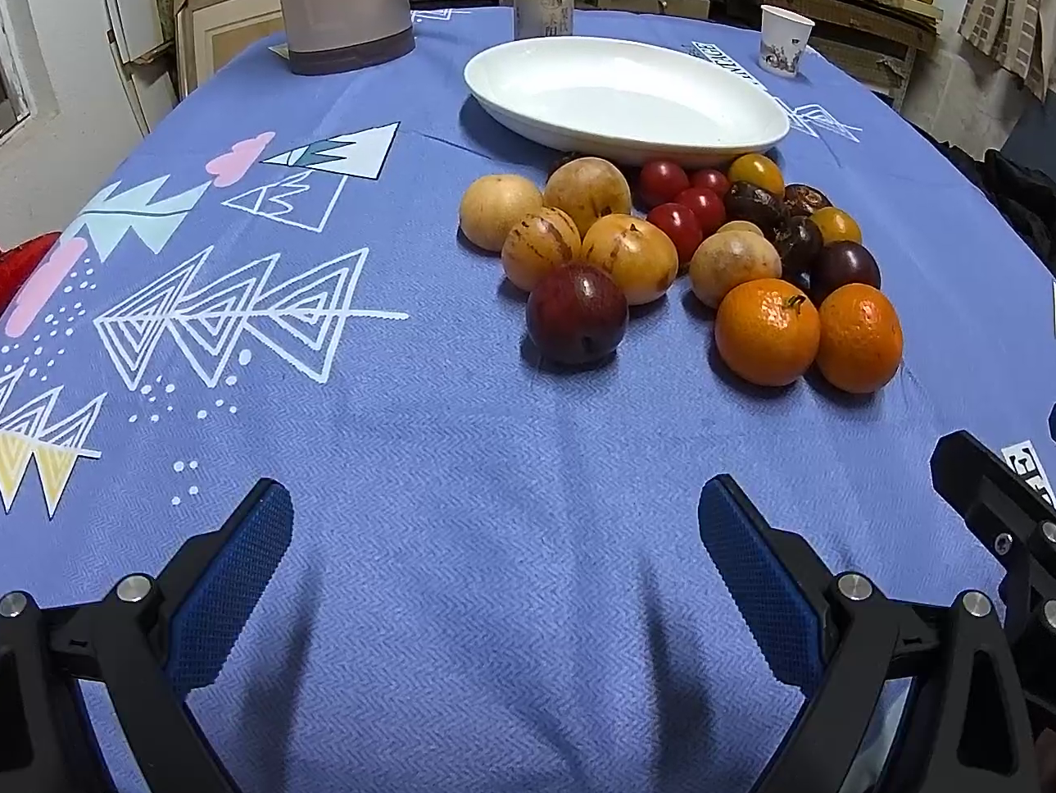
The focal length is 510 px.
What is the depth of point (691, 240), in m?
0.230
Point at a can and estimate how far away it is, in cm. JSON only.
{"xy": [544, 7], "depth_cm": 43.7}
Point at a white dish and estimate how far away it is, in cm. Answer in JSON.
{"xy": [626, 96], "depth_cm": 39.3}
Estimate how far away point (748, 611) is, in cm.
8.1
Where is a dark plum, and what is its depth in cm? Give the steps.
Location: (575, 314)
Edge pixels: (577, 262), (577, 368)
Apparent span = 368 − 262 = 106 px
Actual span ≈ 4.1 cm
Distance from the camera = focal length × actual span / apparent span = 510 × 4.1 / 106 = 19.7 cm
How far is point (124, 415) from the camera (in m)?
0.187
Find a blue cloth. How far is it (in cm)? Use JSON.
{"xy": [462, 518], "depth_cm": 16.0}
